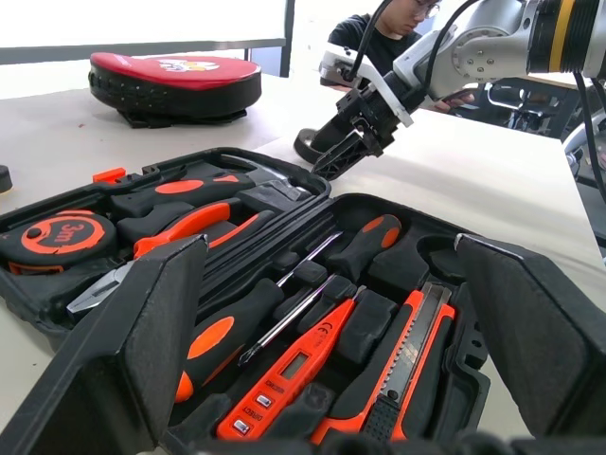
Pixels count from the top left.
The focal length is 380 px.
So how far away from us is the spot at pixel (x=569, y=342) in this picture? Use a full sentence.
Seen from the camera, the spot at pixel (x=569, y=342) lies at a depth of 61 mm.
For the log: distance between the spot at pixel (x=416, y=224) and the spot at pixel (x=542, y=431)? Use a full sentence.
The distance from the spot at pixel (x=416, y=224) to the spot at pixel (x=542, y=431) is 239 mm.
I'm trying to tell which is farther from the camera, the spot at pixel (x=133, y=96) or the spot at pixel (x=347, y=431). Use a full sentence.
Of the spot at pixel (x=133, y=96) and the spot at pixel (x=347, y=431), the more remote from the camera is the spot at pixel (x=133, y=96).
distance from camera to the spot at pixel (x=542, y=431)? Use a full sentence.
The estimated depth of the spot at pixel (x=542, y=431) from the camera is 67 mm.
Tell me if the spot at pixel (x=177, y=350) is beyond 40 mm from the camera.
Yep
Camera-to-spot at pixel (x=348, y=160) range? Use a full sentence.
From the lens, the spot at pixel (x=348, y=160) is about 380 mm away.
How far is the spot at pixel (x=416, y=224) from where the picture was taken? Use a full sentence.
The spot at pixel (x=416, y=224) lies at roughly 298 mm from the camera.
